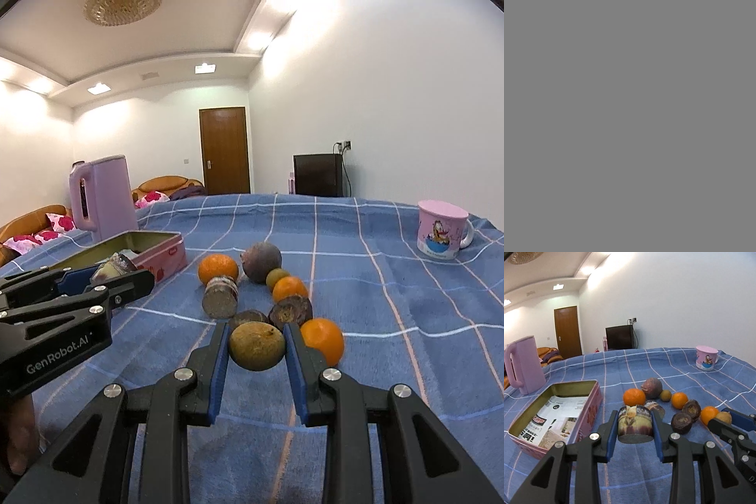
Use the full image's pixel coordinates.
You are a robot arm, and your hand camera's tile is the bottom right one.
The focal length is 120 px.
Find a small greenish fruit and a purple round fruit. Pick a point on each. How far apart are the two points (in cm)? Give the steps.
Small greenish fruit: at (665, 395), depth: about 25.3 cm
Purple round fruit: at (652, 385), depth: about 25.6 cm
Offset across the image: about 3.6 cm
Depth offset = 25.6 - 25.3 = 0.3 cm
Distance = sqrt(offset across the image^2 + depth offset^2) = sqrt(3.6^2 + 0.3^2) = 3.6 cm
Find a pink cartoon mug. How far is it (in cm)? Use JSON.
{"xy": [706, 356], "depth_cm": 39.7}
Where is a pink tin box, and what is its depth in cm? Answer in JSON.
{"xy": [594, 410], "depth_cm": 22.0}
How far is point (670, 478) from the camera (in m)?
0.108
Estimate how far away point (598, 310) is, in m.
2.409
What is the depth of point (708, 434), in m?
0.161
